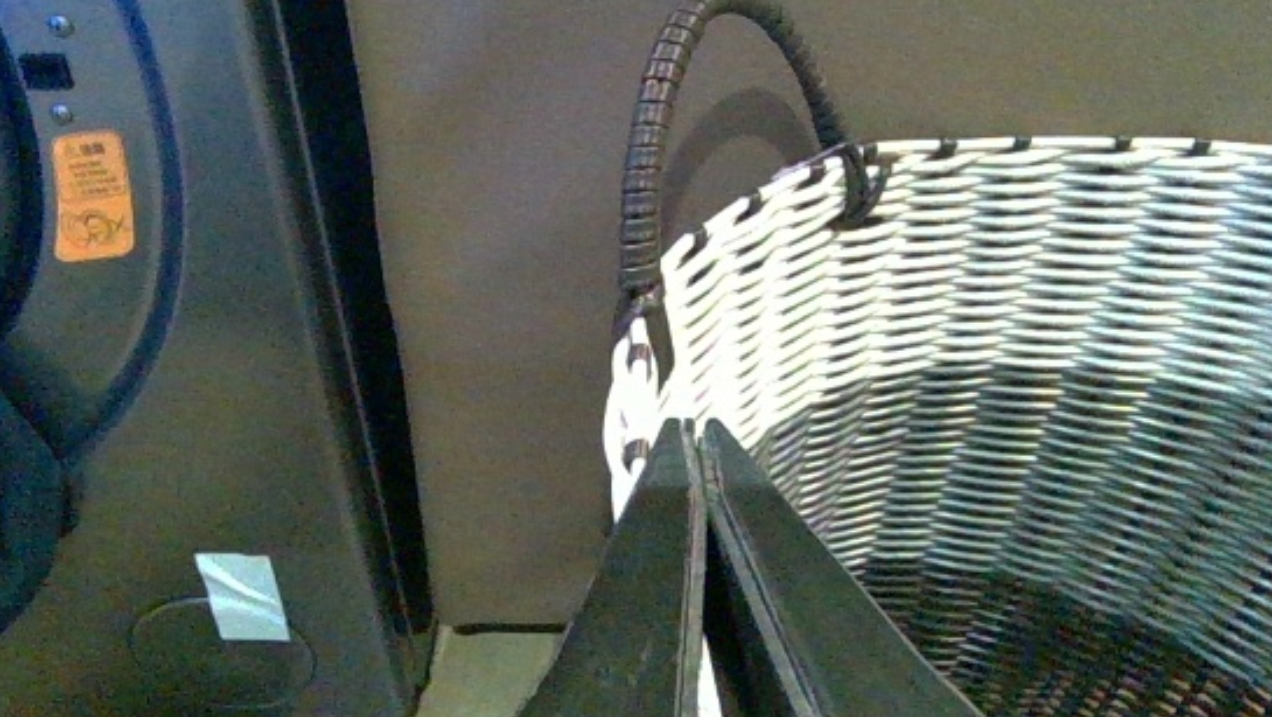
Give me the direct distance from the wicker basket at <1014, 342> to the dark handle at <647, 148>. 0.267 meters.
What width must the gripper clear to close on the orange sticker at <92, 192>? 0.036 meters.
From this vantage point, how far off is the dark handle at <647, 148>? 0.276 meters.
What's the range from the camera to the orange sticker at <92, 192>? 0.410 meters.
